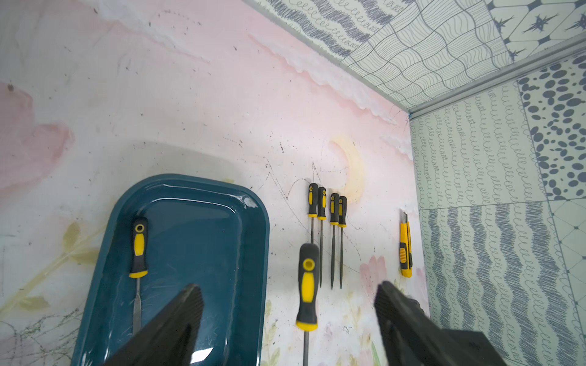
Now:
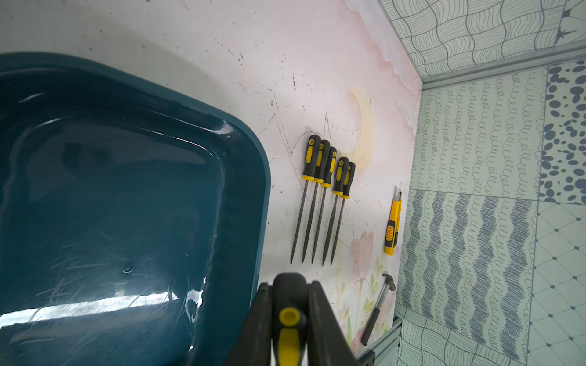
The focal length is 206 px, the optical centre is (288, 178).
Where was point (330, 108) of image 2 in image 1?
[316, 157]
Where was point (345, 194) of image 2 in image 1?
[341, 223]
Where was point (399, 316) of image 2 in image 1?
hidden
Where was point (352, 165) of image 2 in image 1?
[343, 198]
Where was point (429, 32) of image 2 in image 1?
[397, 77]
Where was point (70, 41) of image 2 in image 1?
[147, 162]
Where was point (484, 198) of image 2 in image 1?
[495, 207]
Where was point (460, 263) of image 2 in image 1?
[490, 278]
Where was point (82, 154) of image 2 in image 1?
[154, 221]
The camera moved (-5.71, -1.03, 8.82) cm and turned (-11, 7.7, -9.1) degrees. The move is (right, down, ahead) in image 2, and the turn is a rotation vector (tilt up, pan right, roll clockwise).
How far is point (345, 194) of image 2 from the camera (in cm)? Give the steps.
Same point in image 1: (341, 223)
Lens distortion: small
Without the rotation = (341, 223) rotated by (11, -7.7, 9.1) degrees = (307, 188)
Shift in x = 307 - 345 = -38 px
Pixels from centre = 307 - 288 = 19 px
Depth = (focal length · move right - pixels from centre · move ahead) / shift = (206 · (-5.71) - 19 · 8.82) / (-38) = (-1176.26 - 167.58) / (-38) = -1343.84 / (-38) = 35.4 cm
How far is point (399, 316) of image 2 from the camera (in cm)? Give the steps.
Same point in image 1: hidden, so can't triangulate
Estimated depth ≈ 66.6 cm
